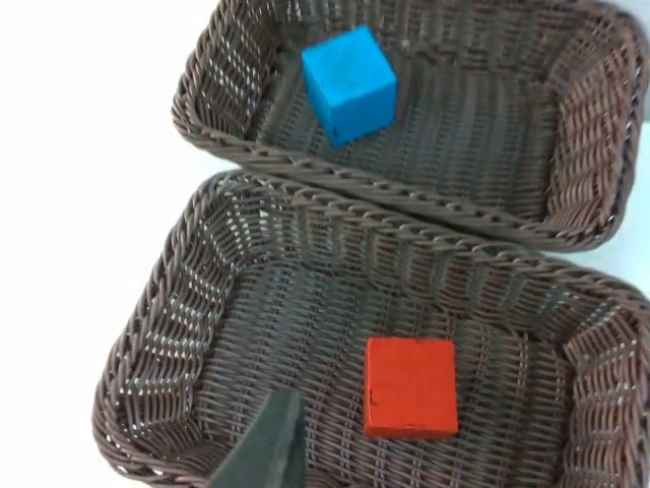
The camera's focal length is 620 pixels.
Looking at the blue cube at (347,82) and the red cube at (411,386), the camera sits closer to the red cube.
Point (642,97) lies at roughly forty centimetres from the camera.
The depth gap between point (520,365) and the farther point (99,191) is eight centimetres.
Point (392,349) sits thirty-five centimetres from the camera.
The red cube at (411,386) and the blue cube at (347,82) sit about twenty centimetres from each other.
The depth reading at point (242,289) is forty-two centimetres.
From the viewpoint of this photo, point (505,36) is forty-five centimetres away.
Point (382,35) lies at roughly forty-eight centimetres from the camera.
